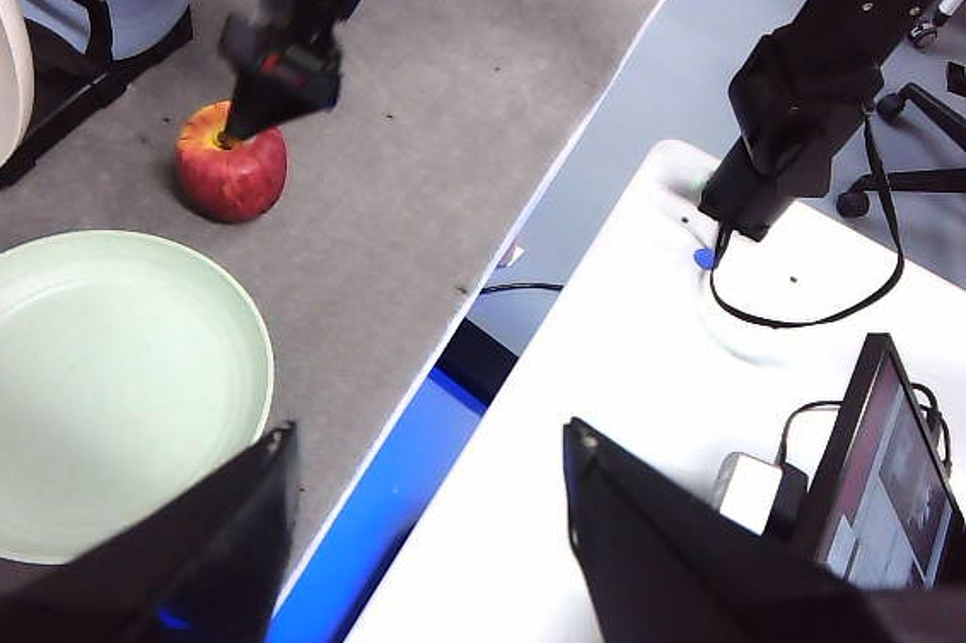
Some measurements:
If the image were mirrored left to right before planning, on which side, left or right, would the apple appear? Right.
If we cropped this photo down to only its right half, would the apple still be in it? No.
